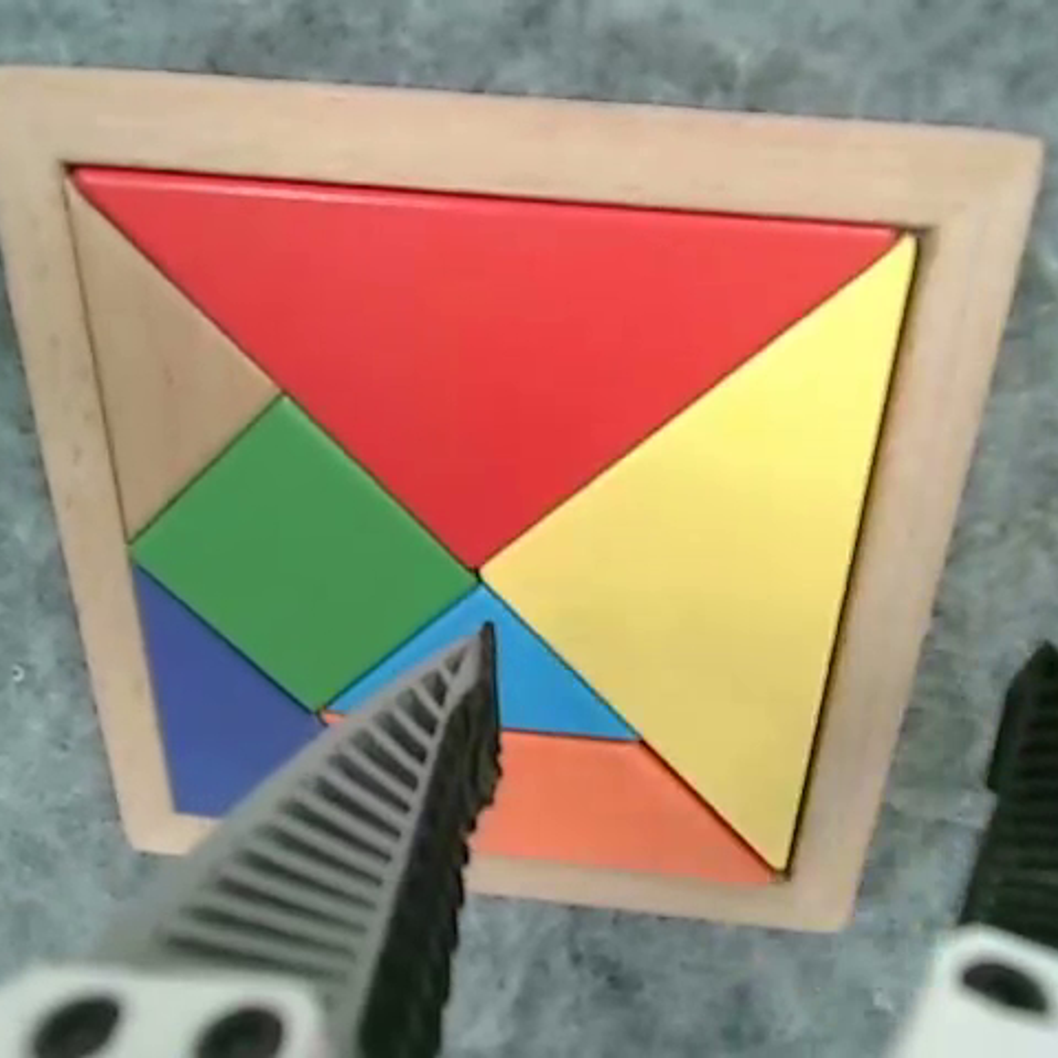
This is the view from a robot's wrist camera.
### what depth is the big red triangle seen at [483, 331] at
122 mm.

### Determine the physical width of the green square.
36 mm.

### how far away is the wood-coloured triangle seen at [162, 375] from the camera in this shot
129 mm.

### distance the tray seen at [549, 133] and the small light-blue triangle seen at [527, 686]
76 mm.

### Checking: how far is the big yellow triangle seen at [746, 574] from my camera right now?
135 mm.

